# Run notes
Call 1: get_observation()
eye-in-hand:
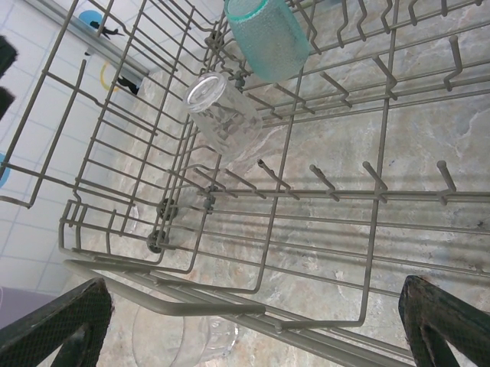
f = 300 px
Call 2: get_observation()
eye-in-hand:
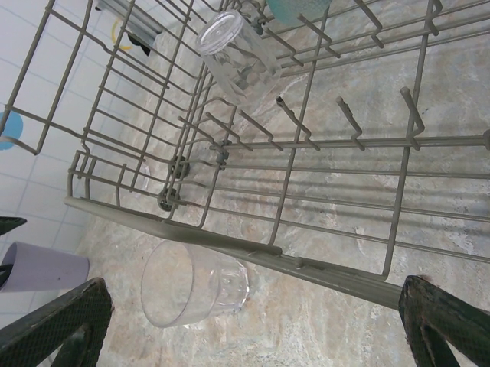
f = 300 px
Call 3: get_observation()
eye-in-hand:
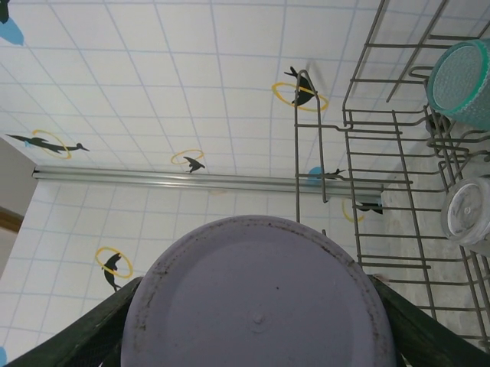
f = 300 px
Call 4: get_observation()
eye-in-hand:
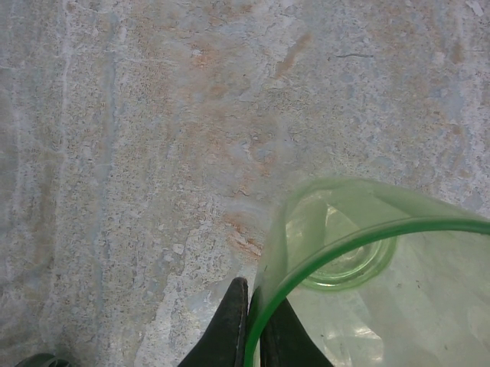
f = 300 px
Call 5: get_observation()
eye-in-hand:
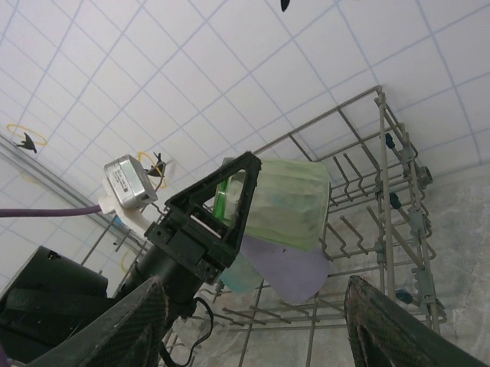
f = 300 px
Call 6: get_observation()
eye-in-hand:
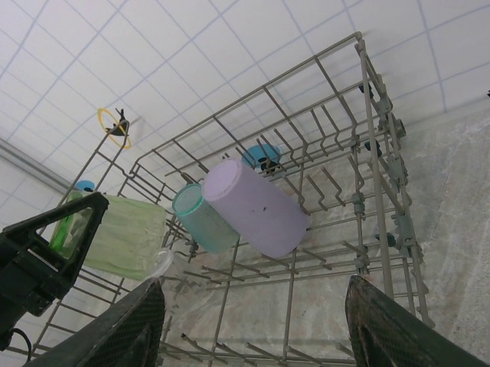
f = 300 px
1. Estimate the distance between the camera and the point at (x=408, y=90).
17.0 inches
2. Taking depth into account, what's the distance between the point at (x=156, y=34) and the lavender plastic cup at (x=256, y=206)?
12.2 inches
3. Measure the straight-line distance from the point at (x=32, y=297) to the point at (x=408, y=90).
19.8 inches
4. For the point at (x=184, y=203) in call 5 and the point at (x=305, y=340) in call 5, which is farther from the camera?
The point at (x=305, y=340) in call 5
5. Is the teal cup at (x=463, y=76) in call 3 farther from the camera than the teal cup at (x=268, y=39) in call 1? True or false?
False
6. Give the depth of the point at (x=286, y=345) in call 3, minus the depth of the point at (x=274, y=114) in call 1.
-12.3 inches
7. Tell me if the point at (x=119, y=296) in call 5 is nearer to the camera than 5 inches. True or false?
False
